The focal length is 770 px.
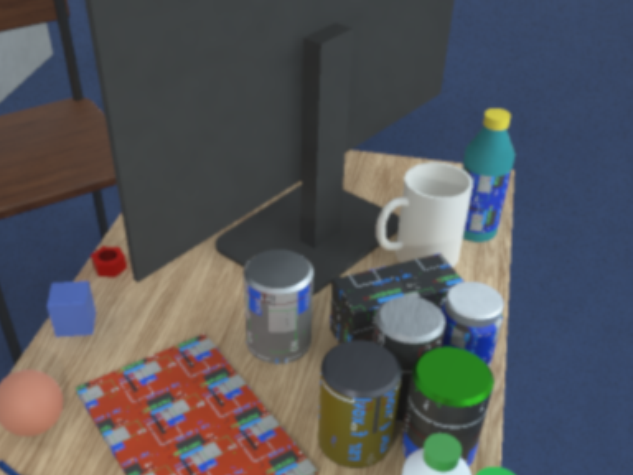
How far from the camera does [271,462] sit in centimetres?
72.8

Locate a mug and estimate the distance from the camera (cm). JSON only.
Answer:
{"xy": [429, 215], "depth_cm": 93.5}

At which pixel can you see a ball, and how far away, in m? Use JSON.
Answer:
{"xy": [28, 403], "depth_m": 0.718}

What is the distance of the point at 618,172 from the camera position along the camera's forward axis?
2.701 m

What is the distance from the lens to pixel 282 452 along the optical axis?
0.738m

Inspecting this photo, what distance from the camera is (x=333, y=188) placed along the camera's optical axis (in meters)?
0.984

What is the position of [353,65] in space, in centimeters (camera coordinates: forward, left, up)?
(95.8, -4.4, 20.4)

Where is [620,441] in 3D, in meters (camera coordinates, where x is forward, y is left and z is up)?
(1.754, -0.698, -0.468)

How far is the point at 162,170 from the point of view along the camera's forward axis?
0.767 meters

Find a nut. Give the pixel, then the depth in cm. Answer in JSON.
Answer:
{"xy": [109, 261], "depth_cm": 95.7}

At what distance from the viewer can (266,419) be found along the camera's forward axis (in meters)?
0.771

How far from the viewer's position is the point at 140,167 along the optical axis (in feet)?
2.434

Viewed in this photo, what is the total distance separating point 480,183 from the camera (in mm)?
991
